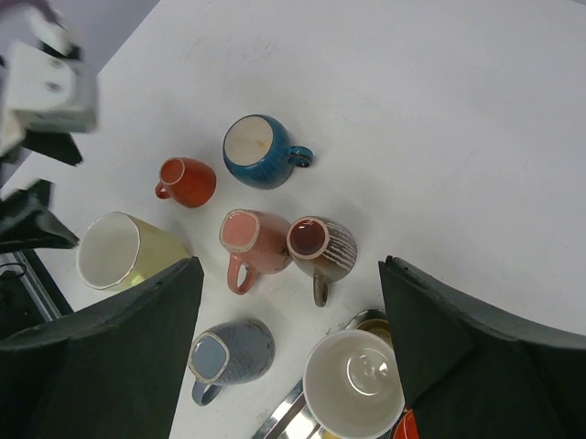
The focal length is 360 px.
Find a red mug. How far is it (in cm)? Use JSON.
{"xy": [186, 178], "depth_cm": 44.6}
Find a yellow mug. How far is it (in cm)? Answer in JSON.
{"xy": [123, 251], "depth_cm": 38.7}
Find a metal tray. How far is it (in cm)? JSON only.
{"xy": [291, 421], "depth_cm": 37.4}
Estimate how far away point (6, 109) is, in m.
0.211
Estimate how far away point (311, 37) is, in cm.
50.4
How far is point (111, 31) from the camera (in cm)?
65.7
